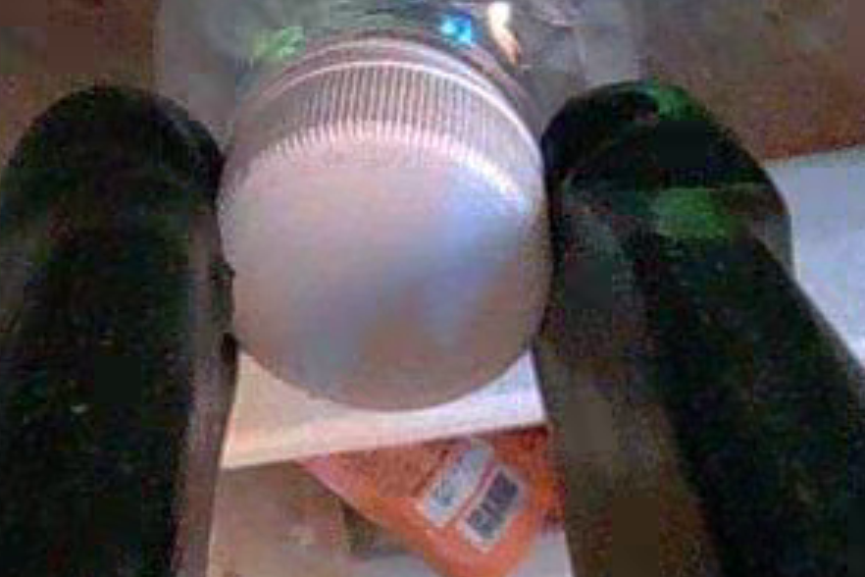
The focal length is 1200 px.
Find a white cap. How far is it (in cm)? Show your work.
Position in the image: (383, 225)
Edges: (364, 36), (402, 408)
Span in pixels = √((402 - 364)² + (408 - 36)²) = 374 px
Real span ≈ 3.0 cm
Depth = focal length · real span / span in pixels = 1200 · 3.0 / 374 = 9.6 cm
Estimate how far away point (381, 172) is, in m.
0.09
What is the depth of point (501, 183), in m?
0.09
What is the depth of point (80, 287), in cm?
7.1
